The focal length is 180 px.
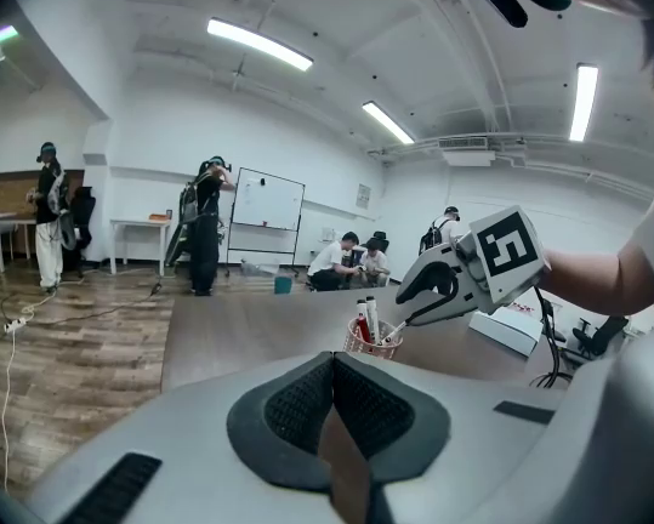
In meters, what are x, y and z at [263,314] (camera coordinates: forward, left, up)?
(0.434, 0.157, -0.131)

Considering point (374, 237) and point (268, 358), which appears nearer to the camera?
point (268, 358)

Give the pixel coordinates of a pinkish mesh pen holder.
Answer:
(379, 351)

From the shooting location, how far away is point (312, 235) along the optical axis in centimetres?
371.4

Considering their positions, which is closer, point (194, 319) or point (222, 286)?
point (194, 319)

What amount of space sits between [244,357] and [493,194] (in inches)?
167.55

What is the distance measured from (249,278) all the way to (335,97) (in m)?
3.354

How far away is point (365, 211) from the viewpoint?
4394 millimetres

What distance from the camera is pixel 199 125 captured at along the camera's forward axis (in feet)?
6.760

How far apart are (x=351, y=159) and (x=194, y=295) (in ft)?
12.725

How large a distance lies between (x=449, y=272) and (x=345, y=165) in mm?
4079

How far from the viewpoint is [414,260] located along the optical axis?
12.819 feet

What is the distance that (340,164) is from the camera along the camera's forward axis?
143.26 inches

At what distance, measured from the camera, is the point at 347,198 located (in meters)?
3.969

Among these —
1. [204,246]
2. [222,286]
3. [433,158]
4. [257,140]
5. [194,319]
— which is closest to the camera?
[194,319]

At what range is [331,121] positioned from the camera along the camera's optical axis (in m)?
3.010

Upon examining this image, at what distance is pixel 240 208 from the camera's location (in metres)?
2.685

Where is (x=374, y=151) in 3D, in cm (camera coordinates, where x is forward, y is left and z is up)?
(375.1, -107.0, 254.2)
